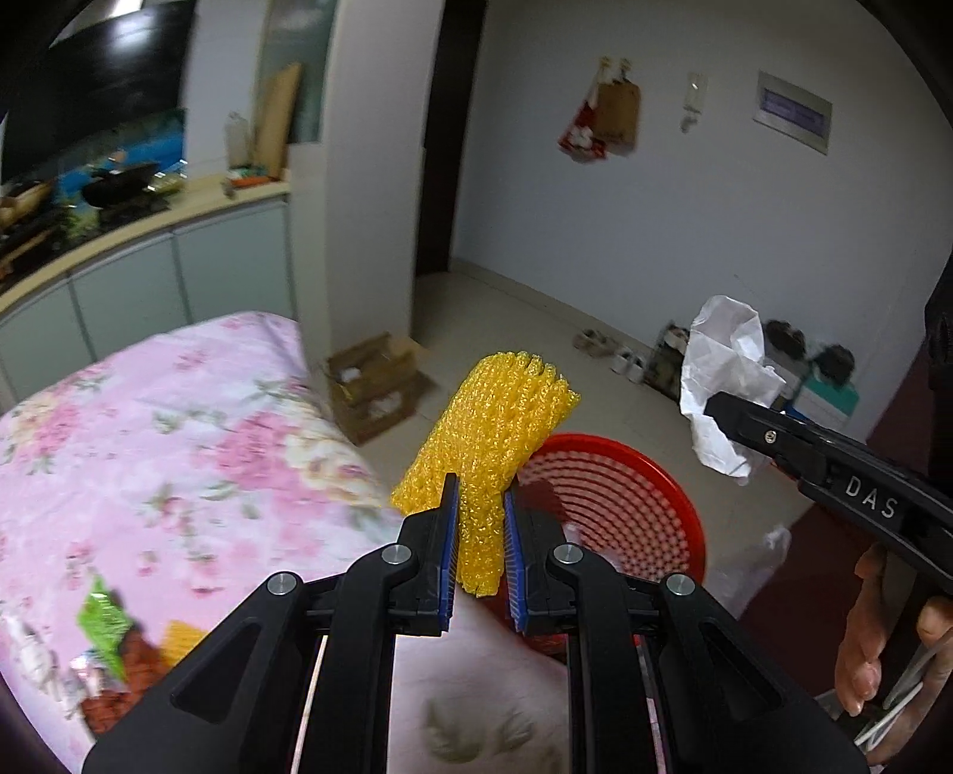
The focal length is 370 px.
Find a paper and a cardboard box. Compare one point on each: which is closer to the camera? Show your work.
Paper: pixel (733, 381), depth ≈ 13.2 cm
Cardboard box: pixel (376, 381), depth ≈ 107.3 cm
Comparison: 13.2 < 107.3
Closer to the camera: paper
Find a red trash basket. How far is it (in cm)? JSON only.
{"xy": [626, 477], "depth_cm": 34.4}
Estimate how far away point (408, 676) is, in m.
0.150
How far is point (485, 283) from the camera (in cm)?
233.9
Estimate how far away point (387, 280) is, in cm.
109.1
